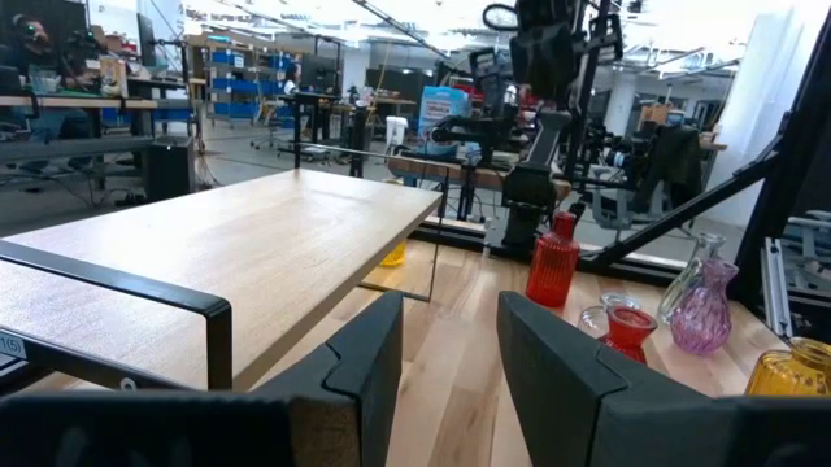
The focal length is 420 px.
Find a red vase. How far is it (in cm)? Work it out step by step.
Position in the image: (558, 248)
Endpoints: (533, 254), (575, 263)
Apparent size = sqrt((575 - 533)^2 + (263 - 254)^2) = 43 px
True size: about 5.7 cm
Distance = focal length * true size / apparent size = 420 * 5.7 / 43 = 55.7 cm
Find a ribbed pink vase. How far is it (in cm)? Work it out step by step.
Position in the image: (699, 322)
Endpoints: (686, 351), (735, 265)
Apparent size = sqrt((735 - 686)^2 + (351 - 265)^2) = 99 px
True size: about 11.5 cm
Distance = focal length * true size / apparent size = 420 * 11.5 / 99 = 48.8 cm
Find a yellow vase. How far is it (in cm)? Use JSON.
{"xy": [792, 371], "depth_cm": 33.7}
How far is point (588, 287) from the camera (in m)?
0.668
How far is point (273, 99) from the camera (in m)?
4.727
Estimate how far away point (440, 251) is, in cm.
75.7
